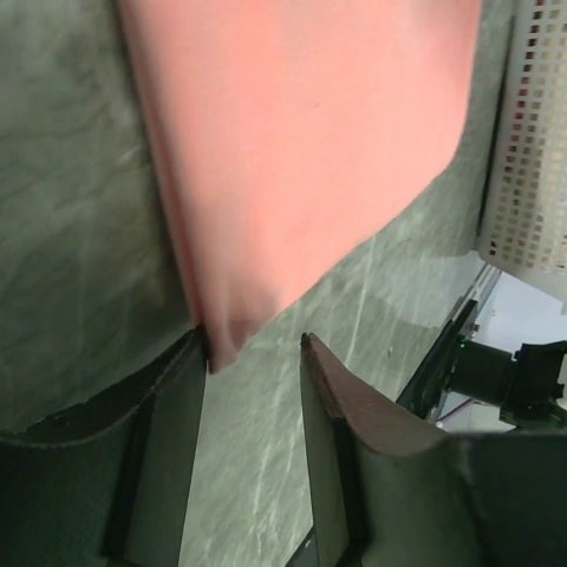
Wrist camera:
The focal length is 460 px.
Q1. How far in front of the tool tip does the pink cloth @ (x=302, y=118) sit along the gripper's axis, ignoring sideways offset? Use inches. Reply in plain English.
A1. The gripper's remaining advance to be level with the pink cloth @ (x=302, y=118) is 2.6 in.

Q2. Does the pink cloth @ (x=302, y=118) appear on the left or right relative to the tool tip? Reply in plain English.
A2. The lateral correction needed for the pink cloth @ (x=302, y=118) is to the right.

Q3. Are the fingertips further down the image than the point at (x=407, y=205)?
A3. Yes.

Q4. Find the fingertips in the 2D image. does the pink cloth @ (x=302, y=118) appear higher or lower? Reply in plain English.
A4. In the 2D image, the pink cloth @ (x=302, y=118) appears higher than the fingertips.

